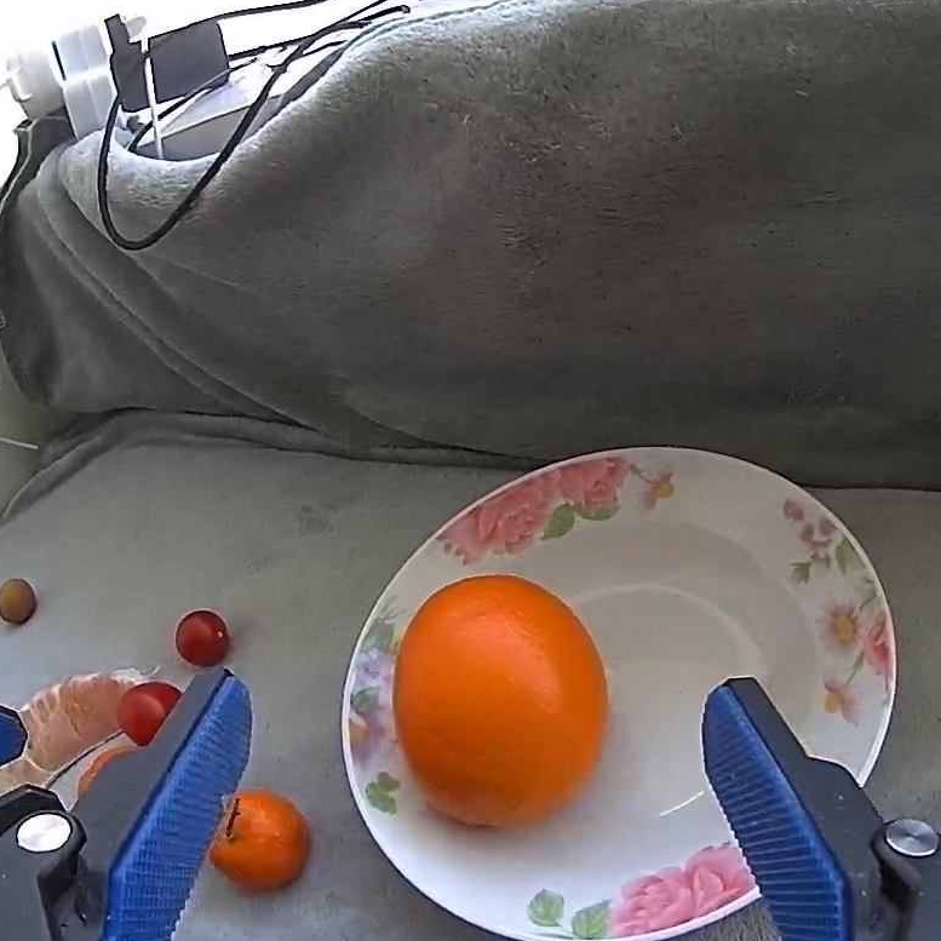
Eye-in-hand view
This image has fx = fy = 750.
> Estimate the camera's range to the orange. Tell me briefly.
The orange appears at a camera distance of 7.8in.
> How far off is the orange at (500, 701) from the plate at (710, 574)? Answer in a sentence.
Taking depth into account, the plate and the orange are 3.9in apart.
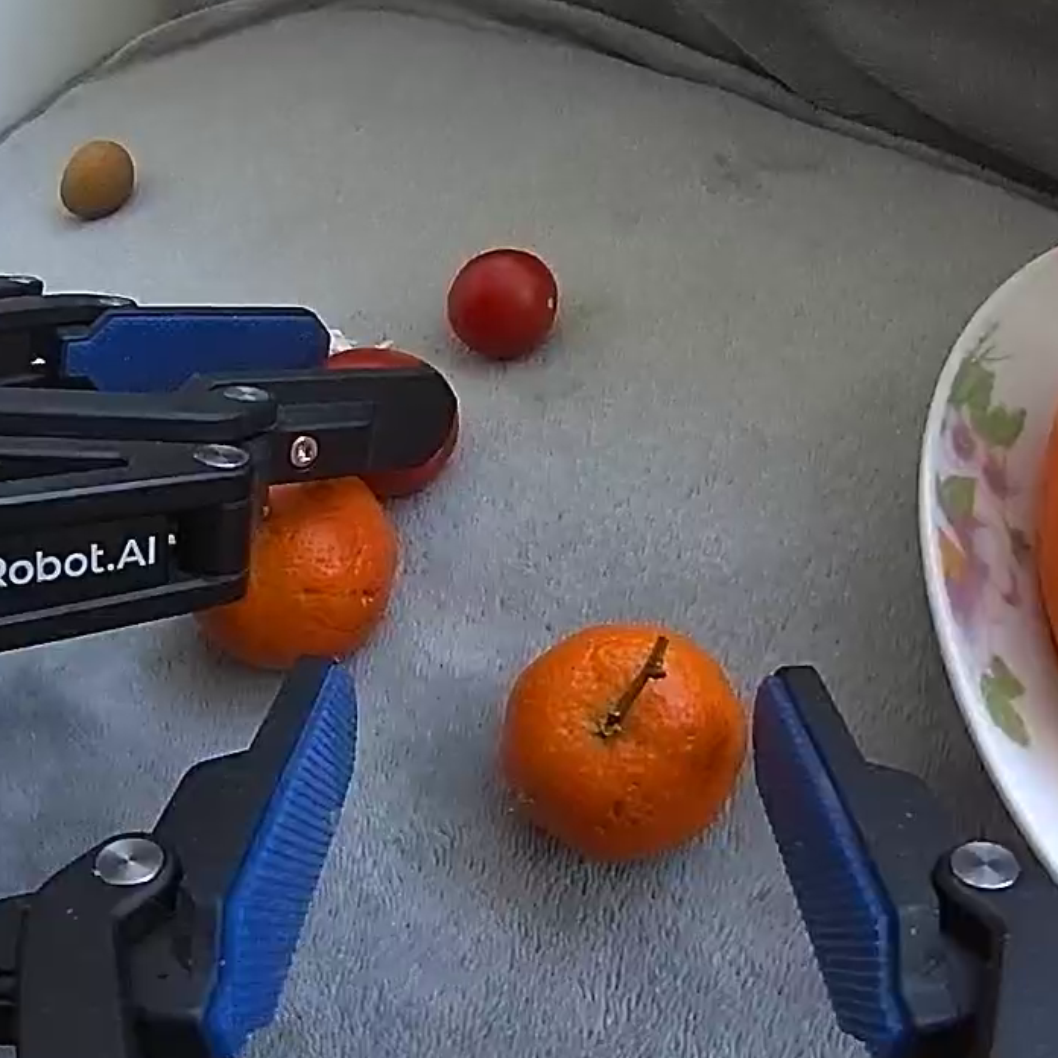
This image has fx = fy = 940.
> Estimate the camera's range to the small tangerine. Tell me briefly.
The small tangerine appears at a camera distance of 4.9in.
